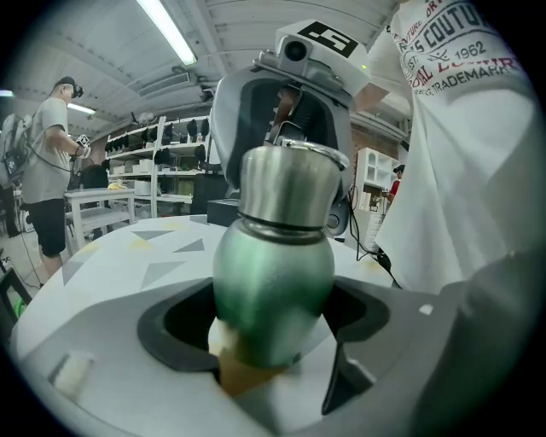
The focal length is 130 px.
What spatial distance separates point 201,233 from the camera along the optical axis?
0.309 meters

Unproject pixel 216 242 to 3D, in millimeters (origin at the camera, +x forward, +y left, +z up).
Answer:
(268, 117, -62)

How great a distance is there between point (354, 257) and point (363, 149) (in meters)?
2.815

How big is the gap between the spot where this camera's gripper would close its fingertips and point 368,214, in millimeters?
2492

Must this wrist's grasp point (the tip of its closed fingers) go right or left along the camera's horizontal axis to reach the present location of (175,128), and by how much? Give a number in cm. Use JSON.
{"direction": "left", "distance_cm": 171.5}

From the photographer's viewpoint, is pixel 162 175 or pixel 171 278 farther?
pixel 162 175

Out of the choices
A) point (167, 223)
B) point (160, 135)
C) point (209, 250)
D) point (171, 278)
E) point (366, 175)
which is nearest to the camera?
point (171, 278)

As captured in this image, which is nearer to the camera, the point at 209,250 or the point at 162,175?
the point at 209,250

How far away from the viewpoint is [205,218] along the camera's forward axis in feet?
1.477

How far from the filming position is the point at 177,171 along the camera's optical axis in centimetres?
176.6

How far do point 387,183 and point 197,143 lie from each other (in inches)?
146.71

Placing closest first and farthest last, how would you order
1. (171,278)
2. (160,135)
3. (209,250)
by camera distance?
(171,278), (209,250), (160,135)

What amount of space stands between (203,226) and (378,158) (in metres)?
3.231

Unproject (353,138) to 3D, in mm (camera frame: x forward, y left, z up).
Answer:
(2249, -1827, 1651)

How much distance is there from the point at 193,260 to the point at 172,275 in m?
0.046

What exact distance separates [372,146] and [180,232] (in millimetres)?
3644

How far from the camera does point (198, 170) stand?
179.9cm

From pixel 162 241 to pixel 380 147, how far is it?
3.914 meters

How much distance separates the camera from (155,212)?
6.276ft

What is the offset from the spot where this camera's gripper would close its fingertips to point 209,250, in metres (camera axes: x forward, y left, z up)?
(0.121, 0.124, -0.016)

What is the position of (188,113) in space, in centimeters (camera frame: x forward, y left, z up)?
(215.5, 182.4, 227.3)

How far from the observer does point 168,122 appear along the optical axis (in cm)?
159.6

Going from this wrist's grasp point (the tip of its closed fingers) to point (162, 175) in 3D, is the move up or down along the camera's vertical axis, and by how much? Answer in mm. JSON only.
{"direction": "up", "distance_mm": 792}

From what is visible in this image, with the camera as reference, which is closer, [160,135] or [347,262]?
[347,262]

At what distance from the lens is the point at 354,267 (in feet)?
0.712

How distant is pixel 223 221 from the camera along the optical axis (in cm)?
37.8

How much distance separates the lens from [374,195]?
2352 mm
